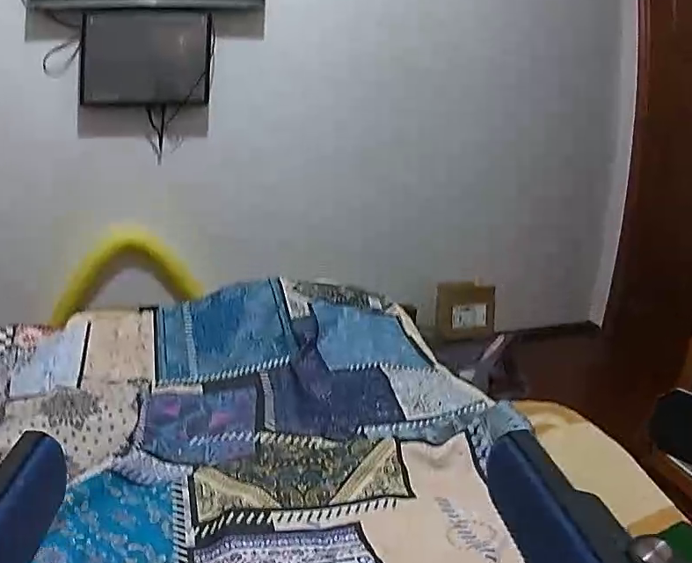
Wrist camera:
Find a smaller screen and give the pixel.
Answer:
x=146, y=59
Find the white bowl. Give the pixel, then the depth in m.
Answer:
I'd need a view that shows the white bowl, and this one doesn't.
What distance separates the point at x=433, y=465 from the camera? Give it in m. Tell me briefly.
Answer:
Around 0.60 meters.
